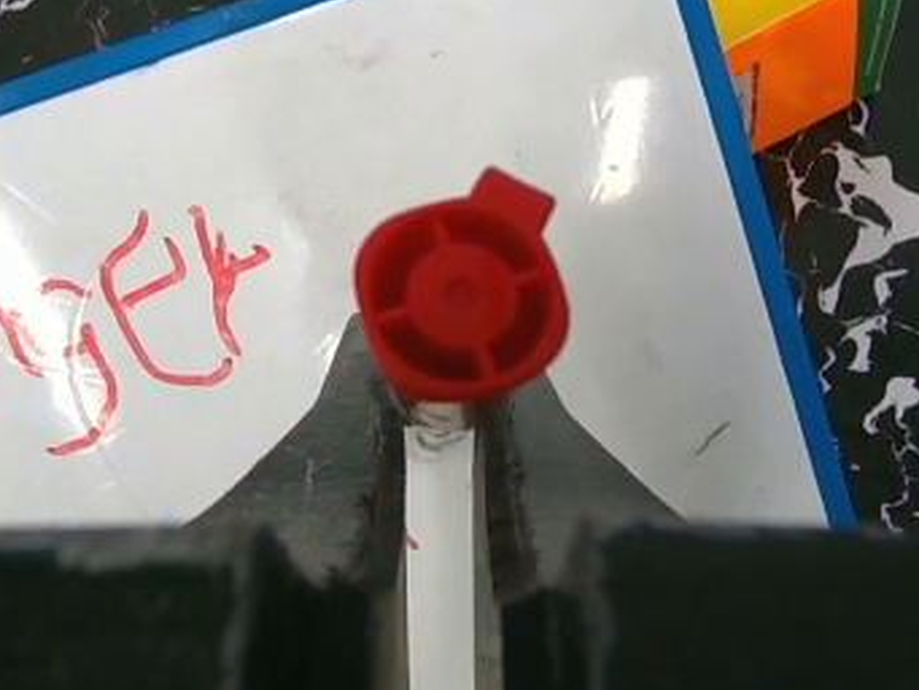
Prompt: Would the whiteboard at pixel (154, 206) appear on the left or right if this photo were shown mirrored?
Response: right

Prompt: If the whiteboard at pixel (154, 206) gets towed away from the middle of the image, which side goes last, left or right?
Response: right

